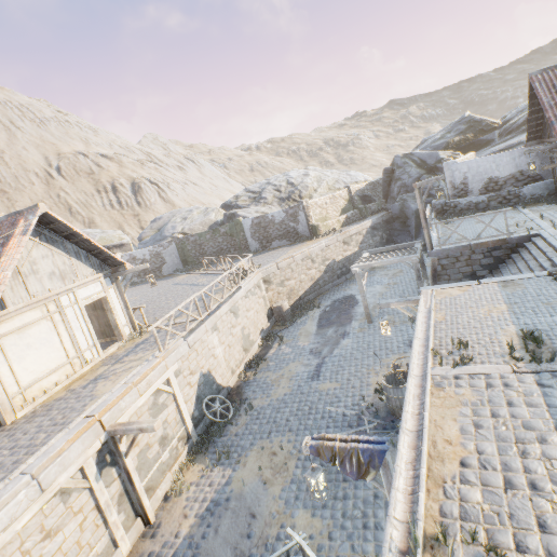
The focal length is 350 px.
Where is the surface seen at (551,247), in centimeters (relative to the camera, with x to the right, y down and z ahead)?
(935, -108, 1155)

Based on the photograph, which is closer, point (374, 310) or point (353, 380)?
point (353, 380)

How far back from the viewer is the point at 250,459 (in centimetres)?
1101

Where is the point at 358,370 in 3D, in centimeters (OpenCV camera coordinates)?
(319, 359, 1382)

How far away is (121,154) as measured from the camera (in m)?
71.4

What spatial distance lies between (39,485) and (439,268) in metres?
14.9

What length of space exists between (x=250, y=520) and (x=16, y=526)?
16.0 ft

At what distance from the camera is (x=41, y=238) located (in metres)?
12.3

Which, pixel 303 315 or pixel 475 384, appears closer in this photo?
pixel 475 384

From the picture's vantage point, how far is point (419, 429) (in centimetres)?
553

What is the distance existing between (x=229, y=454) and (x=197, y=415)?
2176 mm

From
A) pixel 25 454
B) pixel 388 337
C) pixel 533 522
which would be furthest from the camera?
pixel 388 337

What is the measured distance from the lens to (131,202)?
57257 millimetres

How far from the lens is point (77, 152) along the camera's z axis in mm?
68744

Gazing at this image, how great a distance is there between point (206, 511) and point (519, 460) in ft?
26.6

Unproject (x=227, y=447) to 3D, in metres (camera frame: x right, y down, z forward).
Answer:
(-1.62, 5.36, 11.51)

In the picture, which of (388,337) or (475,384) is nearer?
(475,384)

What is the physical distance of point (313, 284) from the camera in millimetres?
24117

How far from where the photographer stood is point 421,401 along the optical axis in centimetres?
611

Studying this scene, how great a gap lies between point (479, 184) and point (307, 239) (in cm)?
1287

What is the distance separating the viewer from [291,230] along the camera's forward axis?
1134 inches

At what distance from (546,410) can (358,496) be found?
17.1 feet

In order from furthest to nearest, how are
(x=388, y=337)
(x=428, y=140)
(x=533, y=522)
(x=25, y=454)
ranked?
(x=428, y=140) > (x=388, y=337) > (x=25, y=454) > (x=533, y=522)
